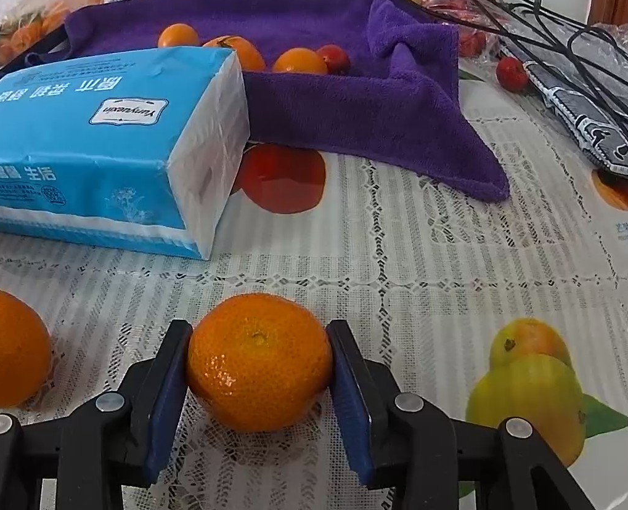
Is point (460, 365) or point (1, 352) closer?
point (1, 352)

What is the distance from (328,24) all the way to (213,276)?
271mm

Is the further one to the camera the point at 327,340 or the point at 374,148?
the point at 374,148

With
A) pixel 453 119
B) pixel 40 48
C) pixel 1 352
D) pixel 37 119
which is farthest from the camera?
pixel 40 48

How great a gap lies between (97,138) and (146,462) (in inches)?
3.91

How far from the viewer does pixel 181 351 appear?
0.10 m

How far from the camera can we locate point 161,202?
0.11 m

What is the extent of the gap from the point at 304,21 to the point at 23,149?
0.928ft

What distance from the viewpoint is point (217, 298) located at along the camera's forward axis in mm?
137

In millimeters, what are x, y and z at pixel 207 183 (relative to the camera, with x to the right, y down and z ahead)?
(-39, -26, 135)

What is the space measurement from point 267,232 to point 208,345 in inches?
2.82

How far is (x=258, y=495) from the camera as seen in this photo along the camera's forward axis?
9.3 centimetres

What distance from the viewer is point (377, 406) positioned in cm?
7.9

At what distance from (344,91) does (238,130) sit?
0.175ft

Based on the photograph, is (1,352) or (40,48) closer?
(1,352)

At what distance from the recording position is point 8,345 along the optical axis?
88 millimetres

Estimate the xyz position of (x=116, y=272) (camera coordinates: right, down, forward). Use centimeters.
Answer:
(-8.1, 0.8, 14.1)

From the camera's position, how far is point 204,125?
0.12 m

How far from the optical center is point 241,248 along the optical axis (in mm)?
152

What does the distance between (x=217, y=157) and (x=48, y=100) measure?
0.08m

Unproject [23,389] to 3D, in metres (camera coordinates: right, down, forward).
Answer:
(-0.092, 0.047, 0.092)

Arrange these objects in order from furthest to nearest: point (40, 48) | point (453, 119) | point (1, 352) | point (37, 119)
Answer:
1. point (40, 48)
2. point (453, 119)
3. point (37, 119)
4. point (1, 352)

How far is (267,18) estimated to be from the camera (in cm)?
30.6
